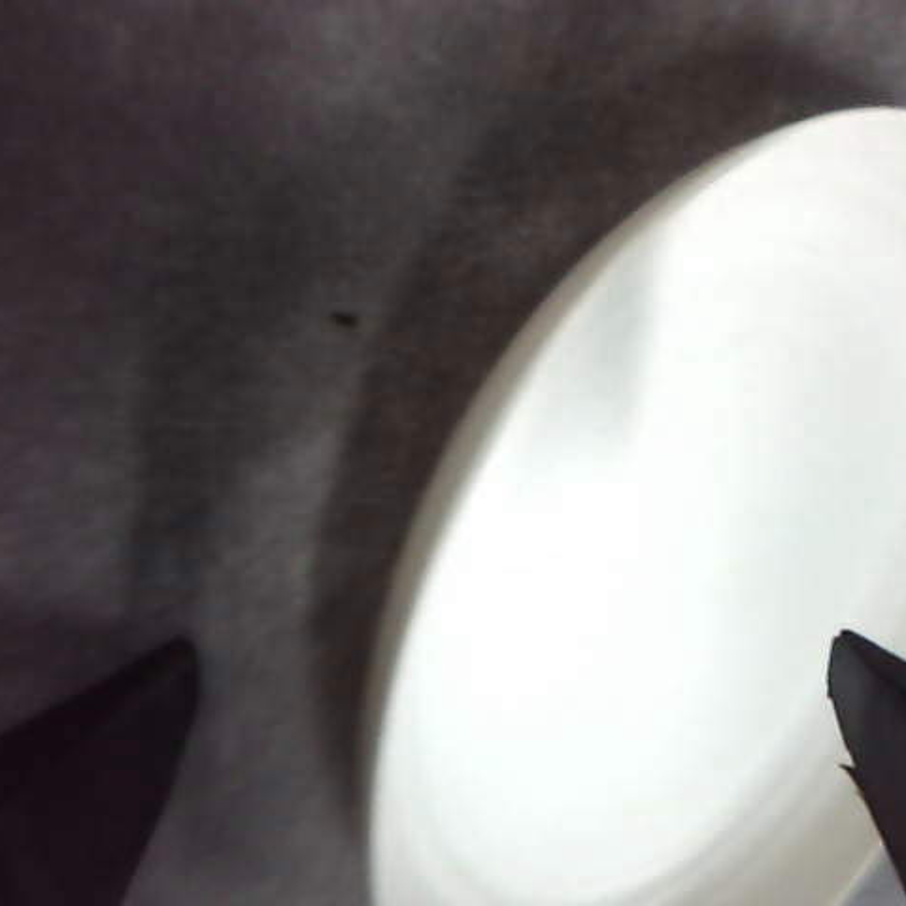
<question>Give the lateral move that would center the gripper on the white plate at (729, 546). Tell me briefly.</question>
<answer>Something like 4.8 cm to the right.</answer>
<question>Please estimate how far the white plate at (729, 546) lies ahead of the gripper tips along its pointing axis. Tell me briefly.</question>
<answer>Approx. 7.2 cm.</answer>
